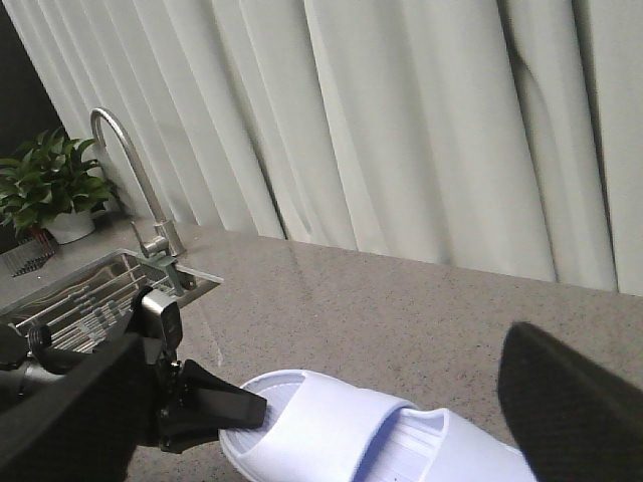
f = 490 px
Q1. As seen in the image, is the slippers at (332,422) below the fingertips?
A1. yes

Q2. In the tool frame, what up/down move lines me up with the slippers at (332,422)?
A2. 15.8 cm down

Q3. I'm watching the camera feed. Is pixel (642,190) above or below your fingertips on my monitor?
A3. above

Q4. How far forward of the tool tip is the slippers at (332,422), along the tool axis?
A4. approximately 15.7 cm

